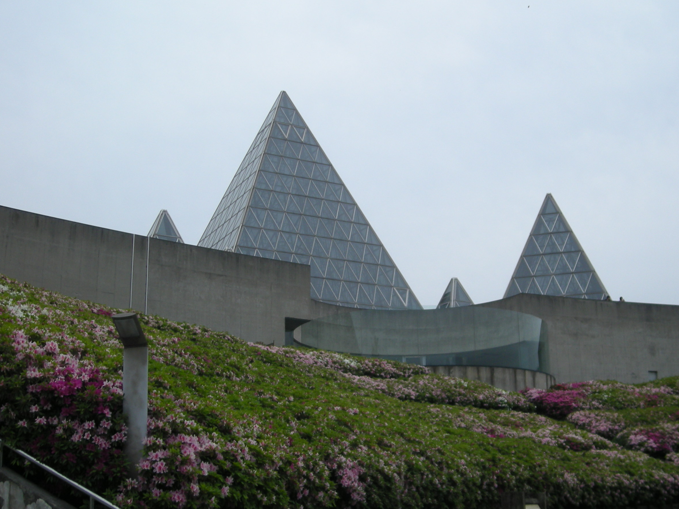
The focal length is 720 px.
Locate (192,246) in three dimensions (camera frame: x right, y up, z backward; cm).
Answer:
(-428, 23, -2124)

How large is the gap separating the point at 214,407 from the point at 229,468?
1212 millimetres

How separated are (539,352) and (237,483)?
18236 millimetres

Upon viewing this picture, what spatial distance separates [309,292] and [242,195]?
9.09m

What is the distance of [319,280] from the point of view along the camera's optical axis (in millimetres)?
28302

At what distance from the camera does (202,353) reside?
1019 cm

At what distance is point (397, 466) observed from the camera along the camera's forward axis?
292 inches

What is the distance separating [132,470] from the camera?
5.03 metres

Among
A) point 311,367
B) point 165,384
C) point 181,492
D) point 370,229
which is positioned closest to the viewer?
point 181,492

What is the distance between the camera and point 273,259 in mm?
23596

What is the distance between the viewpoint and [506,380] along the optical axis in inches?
792

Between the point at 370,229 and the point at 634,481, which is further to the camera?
the point at 370,229

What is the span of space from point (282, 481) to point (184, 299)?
15.5 meters

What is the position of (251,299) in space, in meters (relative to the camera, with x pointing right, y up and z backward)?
(-2.67, -1.37, -21.95)

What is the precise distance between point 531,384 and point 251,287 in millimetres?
8814

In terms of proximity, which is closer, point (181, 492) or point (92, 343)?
point (181, 492)

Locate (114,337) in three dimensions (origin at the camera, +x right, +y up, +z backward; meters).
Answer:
(-2.69, -1.00, -8.74)

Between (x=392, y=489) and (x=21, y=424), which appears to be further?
(x=392, y=489)

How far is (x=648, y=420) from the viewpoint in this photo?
17.7m

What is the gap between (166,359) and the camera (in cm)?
912

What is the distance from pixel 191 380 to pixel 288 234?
2155 centimetres

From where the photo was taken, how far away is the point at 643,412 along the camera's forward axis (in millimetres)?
18297

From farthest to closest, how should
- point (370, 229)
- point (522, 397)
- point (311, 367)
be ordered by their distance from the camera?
point (370, 229)
point (522, 397)
point (311, 367)
